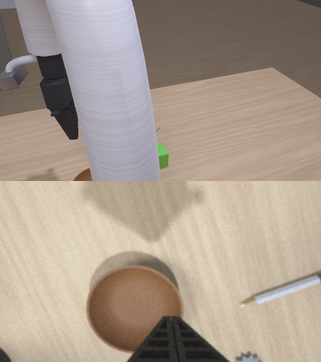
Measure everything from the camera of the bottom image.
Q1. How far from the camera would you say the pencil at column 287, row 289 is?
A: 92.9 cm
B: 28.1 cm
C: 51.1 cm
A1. B

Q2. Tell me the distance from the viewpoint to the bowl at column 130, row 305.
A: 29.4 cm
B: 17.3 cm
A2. A

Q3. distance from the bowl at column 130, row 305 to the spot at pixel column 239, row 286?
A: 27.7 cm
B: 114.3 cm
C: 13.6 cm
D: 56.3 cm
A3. C

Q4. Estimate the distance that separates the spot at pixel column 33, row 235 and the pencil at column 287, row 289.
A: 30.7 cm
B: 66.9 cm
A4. A

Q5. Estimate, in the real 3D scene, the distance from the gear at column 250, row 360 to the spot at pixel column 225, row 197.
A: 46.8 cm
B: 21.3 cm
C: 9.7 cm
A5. B

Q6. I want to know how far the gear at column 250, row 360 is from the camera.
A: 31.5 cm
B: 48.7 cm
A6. A

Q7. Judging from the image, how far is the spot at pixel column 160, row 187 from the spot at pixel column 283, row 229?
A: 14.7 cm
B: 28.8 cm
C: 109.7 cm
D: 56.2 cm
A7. A

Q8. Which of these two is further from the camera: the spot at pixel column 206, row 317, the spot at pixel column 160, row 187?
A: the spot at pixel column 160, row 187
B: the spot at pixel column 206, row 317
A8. B

